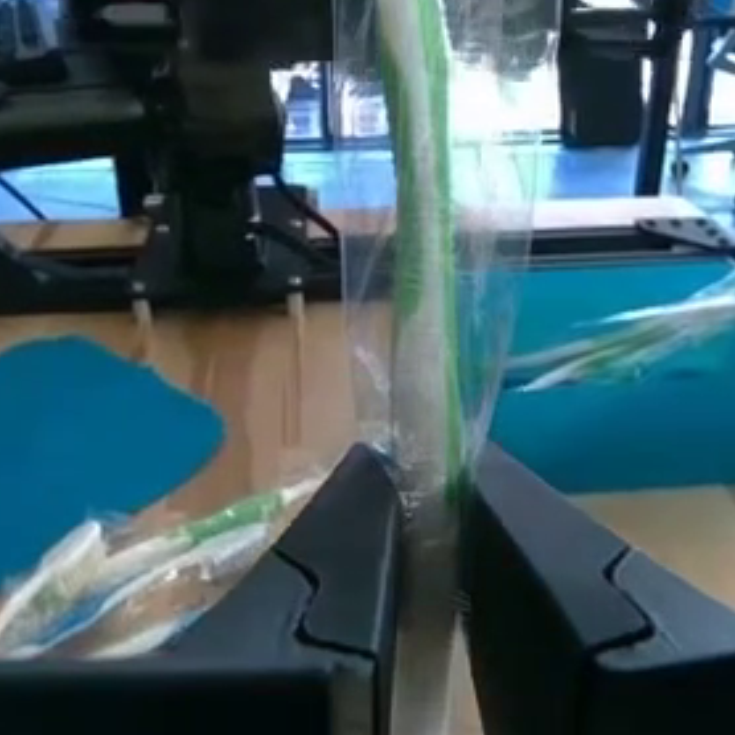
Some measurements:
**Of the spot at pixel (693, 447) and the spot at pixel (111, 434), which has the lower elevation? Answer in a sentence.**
It's the spot at pixel (111, 434).

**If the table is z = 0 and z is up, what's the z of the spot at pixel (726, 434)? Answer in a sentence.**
It's 3 cm up.

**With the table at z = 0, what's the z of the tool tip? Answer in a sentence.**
The tips are 21 cm up.

